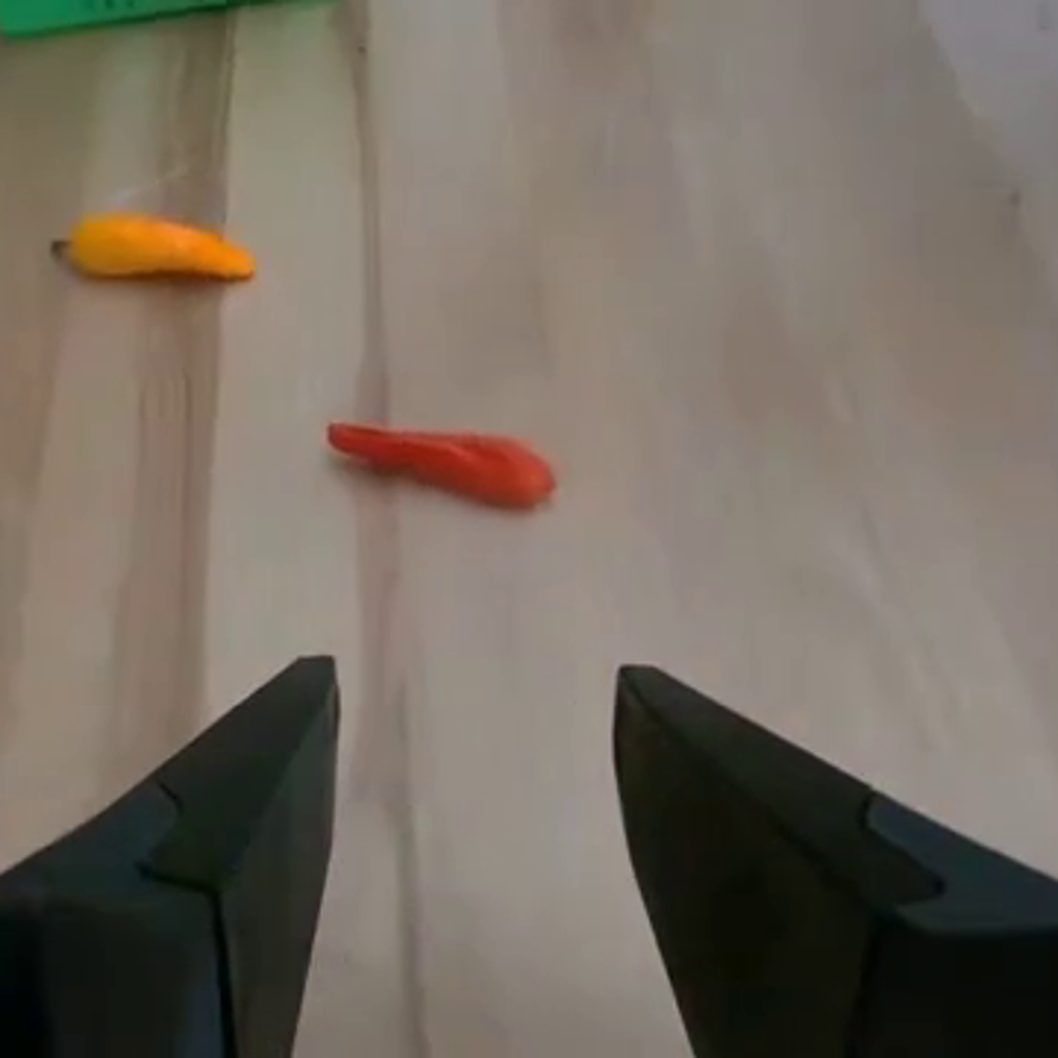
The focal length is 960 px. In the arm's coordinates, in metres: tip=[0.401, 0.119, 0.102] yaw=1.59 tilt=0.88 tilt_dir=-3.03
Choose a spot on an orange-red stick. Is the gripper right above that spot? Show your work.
Orange-red stick: pixel (480, 465)
Spot straight below the gripper: (501, 866)
Error right in the picture ~ 0.000 m
Error up in the picture ~ 0.093 m
Picture right, in the arm's axes = (cos(yaw), sin(yaw)) = (cos(1.59), sin(1.59)) = (-0.019, 1.000)
Picture up, in the arm's axes = (-sin(yaw), cos(yaw)) = (-1.000, -0.019)
Move = error right * picture right + error up * picture up = 0.000 * (-0.019, 1.000) + 0.093 * (-1.000, -0.019) = (-0.093, -0.002) m
Goal = tip + move = (0.401, 0.119) + (-0.093, -0.002) = (0.308, 0.117) m
Distance to move = sqrt((-0.093)**2 + (-0.002)**2) = 0.093 m
Lined up (within 0.02 m)? 0.093 >= 0.02, so no
